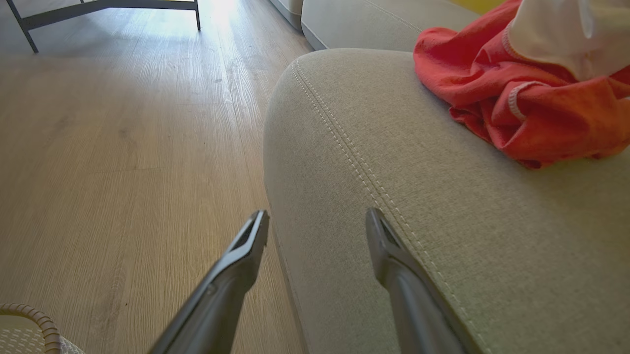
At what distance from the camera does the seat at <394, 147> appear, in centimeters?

18.9 cm

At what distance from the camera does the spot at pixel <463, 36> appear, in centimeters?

22.6 cm

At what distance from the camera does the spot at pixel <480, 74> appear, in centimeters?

20.7 cm

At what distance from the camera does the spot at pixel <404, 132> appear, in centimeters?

19.8 cm

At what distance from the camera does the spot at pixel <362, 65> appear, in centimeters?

27.3 cm

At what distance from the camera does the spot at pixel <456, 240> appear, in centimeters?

14.0 cm

